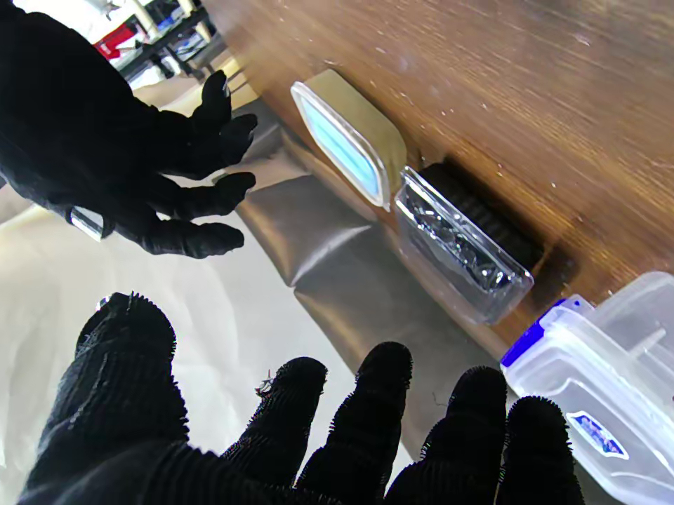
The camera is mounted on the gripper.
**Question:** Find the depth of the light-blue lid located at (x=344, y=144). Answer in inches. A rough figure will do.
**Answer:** 17

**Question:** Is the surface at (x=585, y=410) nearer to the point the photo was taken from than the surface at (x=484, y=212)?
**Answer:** Yes

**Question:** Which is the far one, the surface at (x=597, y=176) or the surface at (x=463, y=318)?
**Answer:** surface at (x=463, y=318)

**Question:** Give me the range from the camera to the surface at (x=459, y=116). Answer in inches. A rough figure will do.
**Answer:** 12

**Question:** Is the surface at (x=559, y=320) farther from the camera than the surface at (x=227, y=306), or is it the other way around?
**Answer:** surface at (x=227, y=306)

